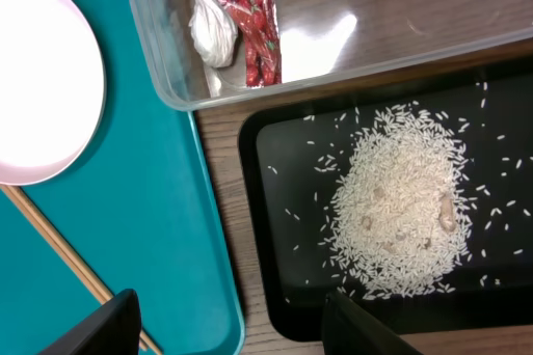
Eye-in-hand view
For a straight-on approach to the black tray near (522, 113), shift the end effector 22.2 centimetres right and 1.5 centimetres up.
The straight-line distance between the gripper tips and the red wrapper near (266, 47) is 21.9 centimetres.
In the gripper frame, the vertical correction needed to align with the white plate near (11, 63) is 4.5 centimetres up.
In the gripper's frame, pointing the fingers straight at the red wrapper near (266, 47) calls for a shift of 2.7 centimetres right and 6.0 centimetres up.
